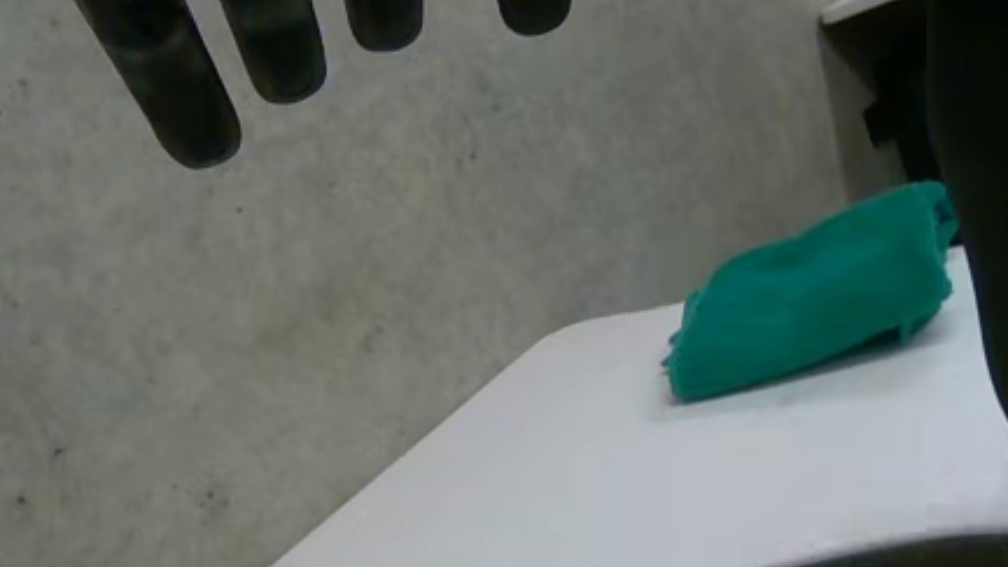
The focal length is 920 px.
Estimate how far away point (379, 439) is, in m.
0.84
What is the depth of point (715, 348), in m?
0.66
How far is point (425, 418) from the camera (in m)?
0.89
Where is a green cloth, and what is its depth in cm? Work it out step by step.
Position in the image: (799, 299)
Edges: (672, 347), (946, 248)
Size in pixels = sqrt((946 - 672)^2 + (347 - 248)^2) = 291 px
Actual size ≈ 20.7 cm
Distance = focal length * actual size / size in pixels = 920 * 20.7 / 291 = 65.4 cm
